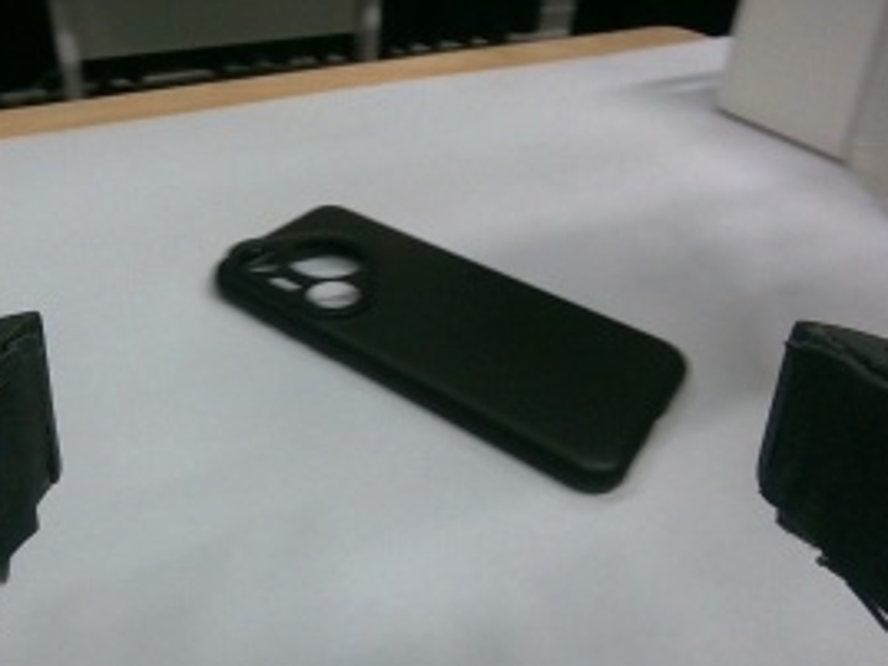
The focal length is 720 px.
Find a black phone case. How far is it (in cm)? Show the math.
Location: (452, 333)
Opposite edges: (275, 230), (649, 431)
Apparent size = √((649 − 275)² + (431 − 230)²) = 425 px
Actual size ≈ 16.0 cm
Distance from the camera = focal length × actual size / apparent size = 720 × 16.0 / 425 = 27.1 cm
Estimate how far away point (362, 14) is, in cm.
184.7
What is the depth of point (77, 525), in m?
0.192
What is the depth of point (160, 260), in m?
0.297
